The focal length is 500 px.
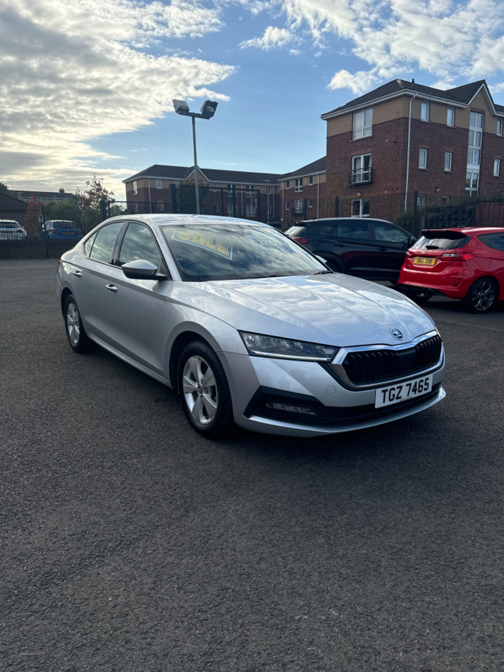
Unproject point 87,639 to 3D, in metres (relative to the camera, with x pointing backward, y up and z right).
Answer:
(-1.82, -1.11, -0.60)

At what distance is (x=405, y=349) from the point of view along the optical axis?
10.6 ft

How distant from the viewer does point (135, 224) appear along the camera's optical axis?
185 inches

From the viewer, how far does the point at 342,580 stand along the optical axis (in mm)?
2129

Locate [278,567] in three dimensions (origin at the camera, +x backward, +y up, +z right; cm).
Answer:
(-221, -103, 12)

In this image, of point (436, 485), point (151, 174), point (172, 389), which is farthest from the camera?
point (151, 174)

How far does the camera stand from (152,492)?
2.84 meters

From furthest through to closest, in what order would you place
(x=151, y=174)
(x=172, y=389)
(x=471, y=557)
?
(x=151, y=174)
(x=172, y=389)
(x=471, y=557)

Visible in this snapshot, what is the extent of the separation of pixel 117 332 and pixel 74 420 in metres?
0.99

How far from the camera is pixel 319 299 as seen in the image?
11.7 ft

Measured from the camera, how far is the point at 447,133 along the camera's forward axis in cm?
3750

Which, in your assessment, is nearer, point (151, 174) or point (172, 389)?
point (172, 389)

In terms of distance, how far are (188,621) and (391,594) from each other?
0.83 m

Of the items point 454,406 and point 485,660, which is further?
point 454,406

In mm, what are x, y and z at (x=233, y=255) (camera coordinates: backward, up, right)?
(-4273, 696, -158)

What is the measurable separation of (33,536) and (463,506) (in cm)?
224

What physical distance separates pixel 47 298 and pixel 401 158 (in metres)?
31.3

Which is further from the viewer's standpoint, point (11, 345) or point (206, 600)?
point (11, 345)

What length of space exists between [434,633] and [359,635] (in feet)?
0.92

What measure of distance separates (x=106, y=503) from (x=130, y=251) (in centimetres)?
254

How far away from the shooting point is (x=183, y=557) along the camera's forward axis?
228 centimetres

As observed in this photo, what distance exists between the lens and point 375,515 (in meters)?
2.62

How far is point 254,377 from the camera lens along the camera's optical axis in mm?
3016
